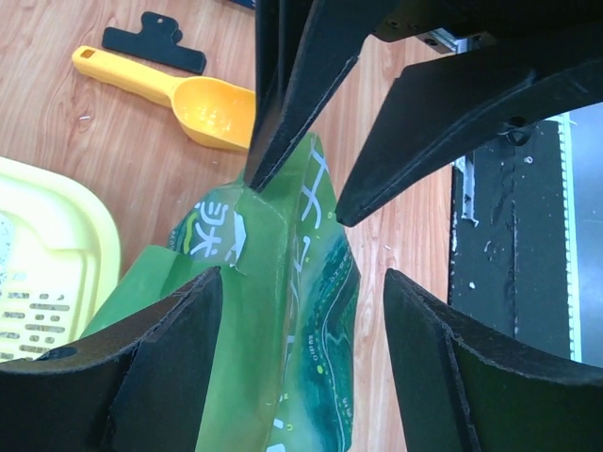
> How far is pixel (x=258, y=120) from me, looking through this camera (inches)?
6.3 inches.
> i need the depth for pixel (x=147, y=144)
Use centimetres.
38.2 centimetres.
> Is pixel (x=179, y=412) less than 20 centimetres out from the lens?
Yes.
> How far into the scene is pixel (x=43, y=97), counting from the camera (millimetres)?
383 millimetres.
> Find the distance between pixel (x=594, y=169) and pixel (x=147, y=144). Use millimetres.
459 millimetres.
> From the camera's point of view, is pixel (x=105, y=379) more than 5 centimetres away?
Yes.
